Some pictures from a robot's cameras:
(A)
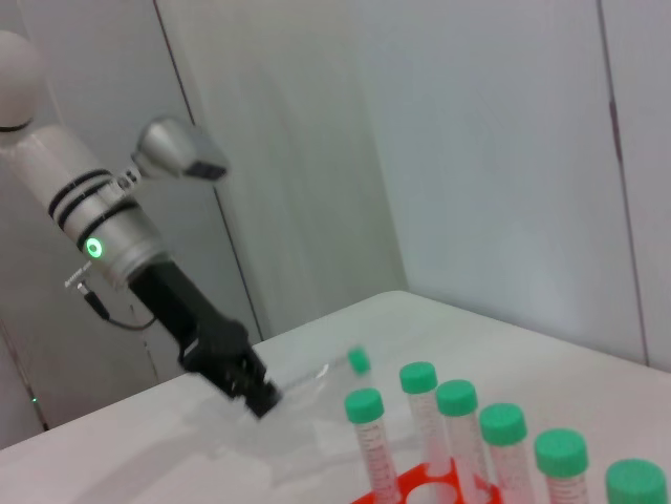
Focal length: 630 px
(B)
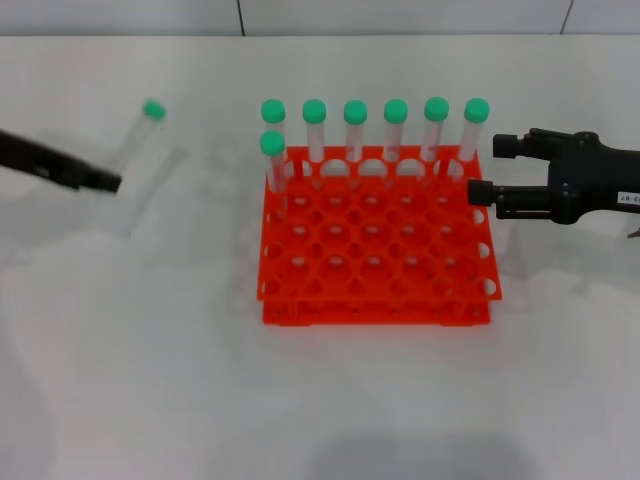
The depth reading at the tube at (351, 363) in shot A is 0.671 metres.
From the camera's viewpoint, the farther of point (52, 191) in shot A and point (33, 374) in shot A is point (33, 374) in shot A.
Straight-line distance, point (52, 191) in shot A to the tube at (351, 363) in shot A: 0.337 metres.
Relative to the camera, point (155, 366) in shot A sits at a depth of 1.567 metres.
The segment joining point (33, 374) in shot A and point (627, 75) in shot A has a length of 1.467 metres.
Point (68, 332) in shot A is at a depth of 1.515 metres.
